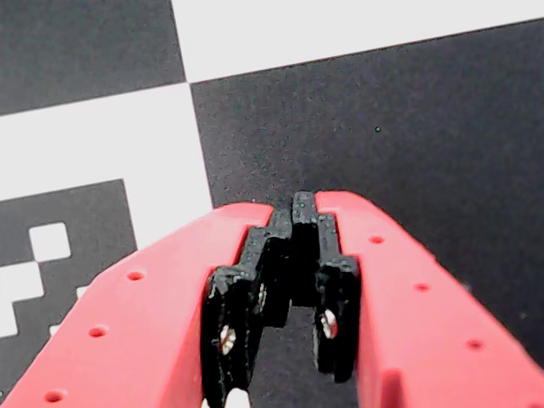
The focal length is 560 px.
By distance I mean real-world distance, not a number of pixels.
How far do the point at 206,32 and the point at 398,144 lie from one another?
0.04 meters

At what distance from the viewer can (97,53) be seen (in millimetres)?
93

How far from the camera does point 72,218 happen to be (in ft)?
0.31

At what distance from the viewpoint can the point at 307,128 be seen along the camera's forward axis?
95mm

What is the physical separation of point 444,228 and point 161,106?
5.3 cm

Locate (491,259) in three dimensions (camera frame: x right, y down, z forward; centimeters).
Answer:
(3.6, 1.0, 9.8)

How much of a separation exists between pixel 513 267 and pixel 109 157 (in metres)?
0.07

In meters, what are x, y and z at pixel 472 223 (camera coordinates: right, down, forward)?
(0.032, 0.004, 0.097)

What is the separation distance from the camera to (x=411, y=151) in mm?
96

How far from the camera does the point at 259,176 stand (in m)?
0.10

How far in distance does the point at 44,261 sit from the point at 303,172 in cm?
4.7

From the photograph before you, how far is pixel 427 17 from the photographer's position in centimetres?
9.2

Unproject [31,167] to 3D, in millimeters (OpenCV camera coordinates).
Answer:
(-45, -6, 93)

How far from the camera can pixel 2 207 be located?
0.09 metres

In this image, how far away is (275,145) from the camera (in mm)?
95

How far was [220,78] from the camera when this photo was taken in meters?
0.09

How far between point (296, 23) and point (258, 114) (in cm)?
1.7

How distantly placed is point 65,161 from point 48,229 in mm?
12
